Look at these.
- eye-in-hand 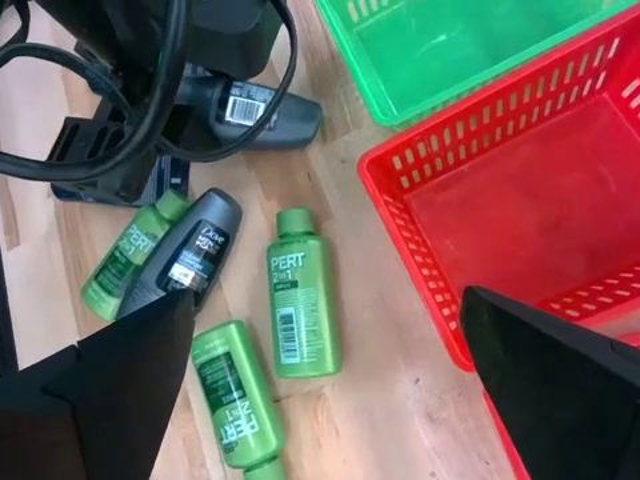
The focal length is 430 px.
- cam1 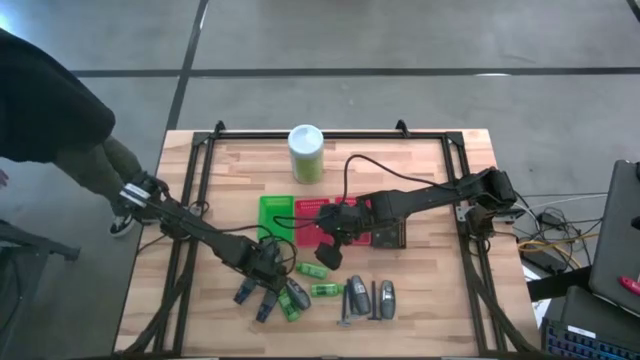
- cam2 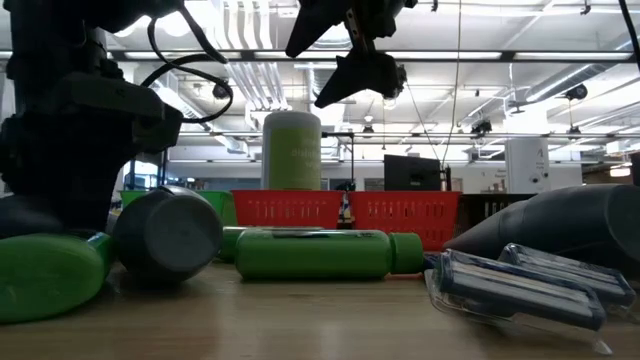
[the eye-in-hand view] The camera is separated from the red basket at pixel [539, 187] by 245 mm.
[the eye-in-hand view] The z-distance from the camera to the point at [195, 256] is 262 mm.
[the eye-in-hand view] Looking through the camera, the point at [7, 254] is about 346 mm away.
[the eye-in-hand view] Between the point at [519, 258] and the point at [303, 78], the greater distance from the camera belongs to the point at [303, 78].
